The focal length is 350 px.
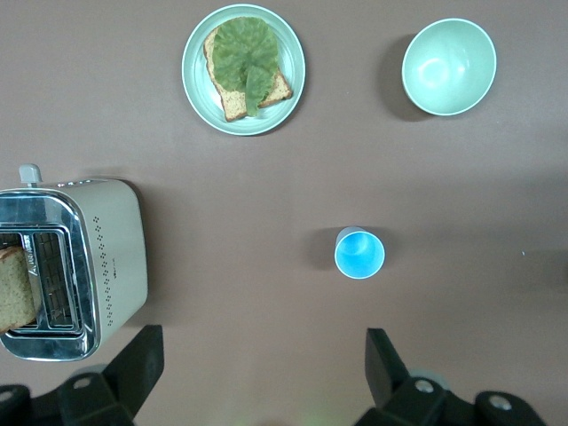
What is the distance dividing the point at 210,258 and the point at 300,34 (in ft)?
1.363

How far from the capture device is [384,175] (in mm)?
591

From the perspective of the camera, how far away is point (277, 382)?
0.678 m

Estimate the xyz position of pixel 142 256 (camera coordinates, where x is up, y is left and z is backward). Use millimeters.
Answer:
(-71, 255, -606)

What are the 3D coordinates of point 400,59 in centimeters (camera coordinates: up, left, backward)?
(25.6, -18.5, -55.5)

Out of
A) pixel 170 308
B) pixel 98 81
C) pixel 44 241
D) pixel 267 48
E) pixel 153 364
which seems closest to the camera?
pixel 153 364

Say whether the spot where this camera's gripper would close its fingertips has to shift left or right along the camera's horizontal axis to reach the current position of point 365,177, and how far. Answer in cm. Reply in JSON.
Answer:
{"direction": "right", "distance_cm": 14.6}

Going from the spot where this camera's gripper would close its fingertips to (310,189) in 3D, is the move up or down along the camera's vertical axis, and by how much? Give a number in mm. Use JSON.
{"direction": "up", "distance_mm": 110}

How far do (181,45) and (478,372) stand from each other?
2.624 feet

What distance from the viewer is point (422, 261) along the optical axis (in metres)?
0.616

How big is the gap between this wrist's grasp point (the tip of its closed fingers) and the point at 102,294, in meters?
0.415

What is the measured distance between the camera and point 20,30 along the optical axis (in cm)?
57.5

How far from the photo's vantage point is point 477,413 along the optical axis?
96mm

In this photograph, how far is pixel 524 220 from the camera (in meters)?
0.593

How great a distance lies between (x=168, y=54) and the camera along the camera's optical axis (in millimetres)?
571

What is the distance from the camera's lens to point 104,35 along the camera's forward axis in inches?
22.43

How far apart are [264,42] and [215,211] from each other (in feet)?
0.957

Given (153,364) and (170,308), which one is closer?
(153,364)

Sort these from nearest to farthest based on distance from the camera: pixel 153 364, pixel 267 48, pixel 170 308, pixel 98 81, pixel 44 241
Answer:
pixel 153 364, pixel 44 241, pixel 267 48, pixel 98 81, pixel 170 308

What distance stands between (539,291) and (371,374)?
64.0cm

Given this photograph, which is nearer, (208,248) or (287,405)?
(208,248)

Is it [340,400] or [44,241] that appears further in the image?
[340,400]

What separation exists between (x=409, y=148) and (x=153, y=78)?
450 millimetres

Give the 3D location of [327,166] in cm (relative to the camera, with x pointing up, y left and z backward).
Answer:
(8.7, -6.9, -59.3)

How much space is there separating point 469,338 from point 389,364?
24.78 inches

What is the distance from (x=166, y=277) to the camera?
647mm

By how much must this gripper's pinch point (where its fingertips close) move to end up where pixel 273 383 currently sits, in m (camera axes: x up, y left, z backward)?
(-0.269, 0.015, -0.515)
